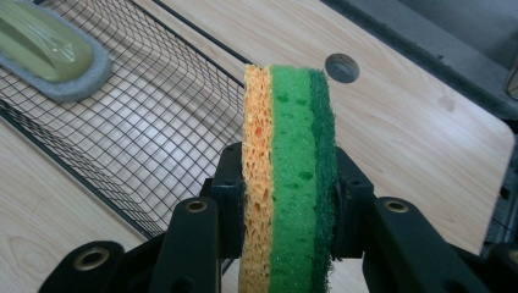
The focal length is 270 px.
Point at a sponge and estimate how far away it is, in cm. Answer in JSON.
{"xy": [53, 55], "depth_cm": 26.0}
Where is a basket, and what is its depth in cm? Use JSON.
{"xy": [137, 139], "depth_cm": 28.4}
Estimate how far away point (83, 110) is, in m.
0.287
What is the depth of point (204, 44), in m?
0.340
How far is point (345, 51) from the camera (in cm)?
37.2
